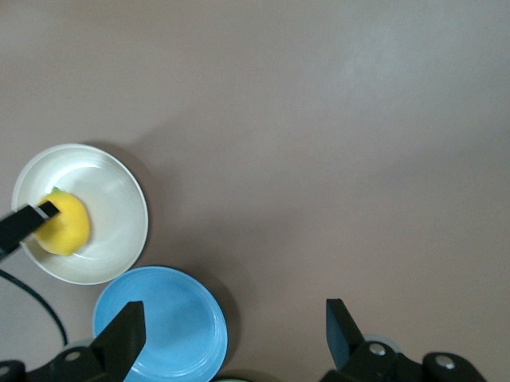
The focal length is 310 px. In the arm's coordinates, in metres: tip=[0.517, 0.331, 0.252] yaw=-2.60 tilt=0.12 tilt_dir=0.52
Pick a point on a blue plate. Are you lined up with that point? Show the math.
Blue plate: at (170, 313)
Spot straight below the gripper: (270, 215)
Offset right in the image ≈ -0.144 m
Offset up in the image ≈ -0.144 m
Image right, in the arm's axes = (cos(yaw), sin(yaw)) = (cos(-2.60), sin(-2.60)) = (-0.857, -0.516)
Image up, in the arm's axes = (-sin(yaw), cos(yaw)) = (0.516, -0.857)
Move = offset right × image right + offset up × image up = -0.144 × (-0.857, -0.516) + (-0.144) × (0.516, -0.857) = (0.049, 0.198) m
Goal = tip + move = (0.517, 0.331) + (0.049, 0.198) = (0.566, 0.529) m
Length of the move = √(0.049² + 0.198²) = 0.204 m
Lined up (within 0.02 m)? 0.204 ≥ 0.02, so no
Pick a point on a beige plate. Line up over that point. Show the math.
Beige plate: at (120, 231)
Spot straight below the gripper: (270, 215)
Offset right in the image ≈ -0.211 m
Offset up in the image ≈ -0.023 m
Image right, in the arm's axes = (cos(yaw), sin(yaw)) = (cos(-2.60), sin(-2.60)) = (-0.857, -0.516)
Image up, in the arm's axes = (-sin(yaw), cos(yaw)) = (0.516, -0.857)
Move = offset right × image right + offset up × image up = -0.211 × (-0.857, -0.516) + (-0.023) × (0.516, -0.857) = (0.169, 0.129) m
Goal = tip + move = (0.517, 0.331) + (0.169, 0.129) = (0.686, 0.460) m
Length of the move = √(0.169² + 0.129²) = 0.213 m
Already lined up (within 0.02 m)? 0.213 ≥ 0.02, so no
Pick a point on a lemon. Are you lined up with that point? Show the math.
Lemon: at (64, 226)
Spot straight below the gripper: (270, 215)
Offset right in the image ≈ -0.271 m
Offset up in the image ≈ -0.010 m
Image right, in the arm's axes = (cos(yaw), sin(yaw)) = (cos(-2.60), sin(-2.60)) = (-0.857, -0.516)
Image up, in the arm's axes = (-sin(yaw), cos(yaw)) = (0.516, -0.857)
Move = offset right × image right + offset up × image up = -0.271 × (-0.857, -0.516) + (-0.010) × (0.516, -0.857) = (0.227, 0.148) m
Goal = tip + move = (0.517, 0.331) + (0.227, 0.148) = (0.744, 0.479) m
Length of the move = √(0.227² + 0.148²) = 0.271 m
Lined up (within 0.02 m)? 0.271 ≥ 0.02, so no
